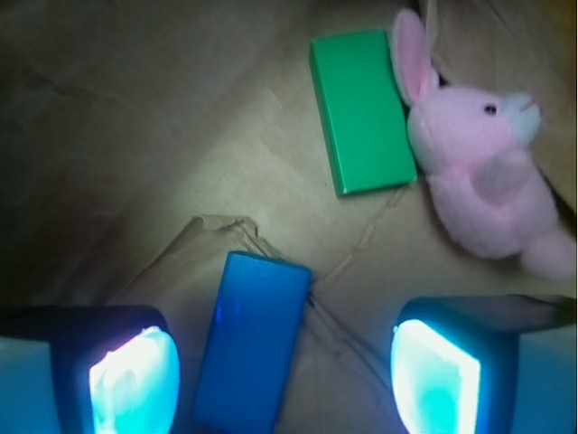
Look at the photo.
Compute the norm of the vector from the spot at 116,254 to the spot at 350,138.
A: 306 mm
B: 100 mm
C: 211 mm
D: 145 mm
B: 100 mm

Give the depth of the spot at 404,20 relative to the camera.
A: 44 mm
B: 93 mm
B: 93 mm

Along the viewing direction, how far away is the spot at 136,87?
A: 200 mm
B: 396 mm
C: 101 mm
C: 101 mm

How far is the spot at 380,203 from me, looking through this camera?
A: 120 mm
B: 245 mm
A: 120 mm

